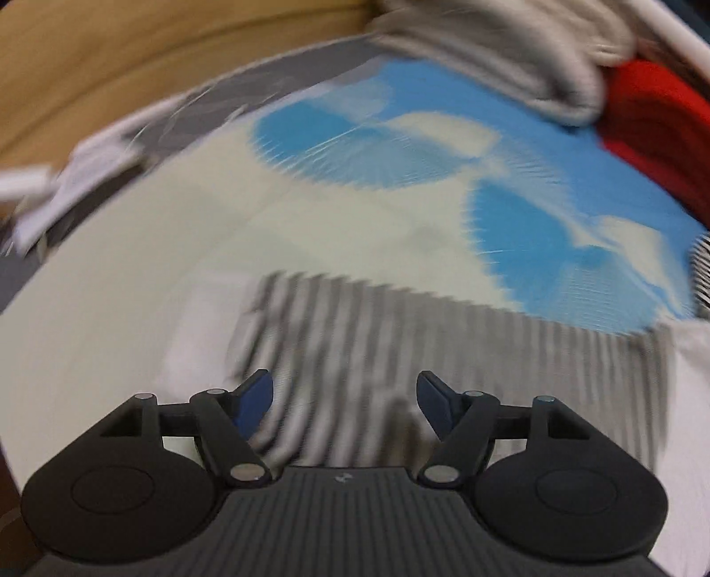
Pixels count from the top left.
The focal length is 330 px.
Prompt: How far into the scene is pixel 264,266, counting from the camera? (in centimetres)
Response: 26.6cm

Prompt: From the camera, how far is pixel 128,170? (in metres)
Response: 0.350m

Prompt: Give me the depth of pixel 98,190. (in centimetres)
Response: 32.8cm

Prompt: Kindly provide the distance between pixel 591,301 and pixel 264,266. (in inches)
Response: 12.3in

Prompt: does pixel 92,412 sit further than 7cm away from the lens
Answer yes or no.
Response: yes

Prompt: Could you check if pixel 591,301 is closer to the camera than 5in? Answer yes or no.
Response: no

